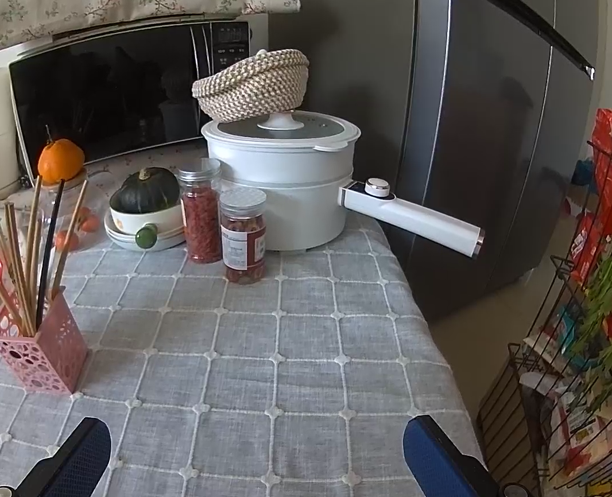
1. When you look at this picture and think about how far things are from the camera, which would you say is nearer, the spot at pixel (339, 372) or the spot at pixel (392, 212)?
The spot at pixel (339, 372) sits closer.
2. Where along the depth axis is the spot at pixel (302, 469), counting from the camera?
It's 26.0cm away.
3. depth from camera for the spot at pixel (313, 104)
That's 78.6cm.
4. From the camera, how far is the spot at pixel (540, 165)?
I'd say 77.6cm.
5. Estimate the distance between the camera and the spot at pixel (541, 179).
Close to 81.5cm.
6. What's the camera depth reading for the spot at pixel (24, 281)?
About 22.9cm.
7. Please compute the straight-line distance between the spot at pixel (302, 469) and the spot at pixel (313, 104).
The distance is about 74.6cm.
